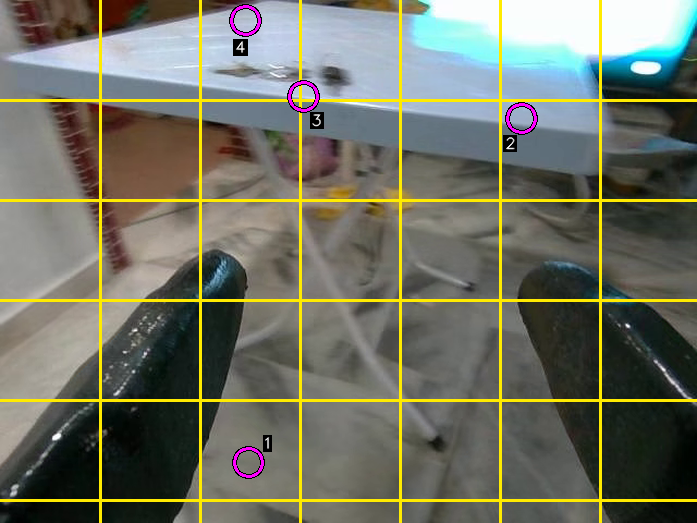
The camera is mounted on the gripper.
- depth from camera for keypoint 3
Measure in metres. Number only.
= 0.469
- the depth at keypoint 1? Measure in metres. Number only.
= 0.891
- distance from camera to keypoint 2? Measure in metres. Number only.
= 0.431
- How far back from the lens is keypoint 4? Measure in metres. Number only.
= 0.865
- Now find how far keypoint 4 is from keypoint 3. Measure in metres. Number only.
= 0.519
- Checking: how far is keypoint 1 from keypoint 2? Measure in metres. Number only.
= 0.807
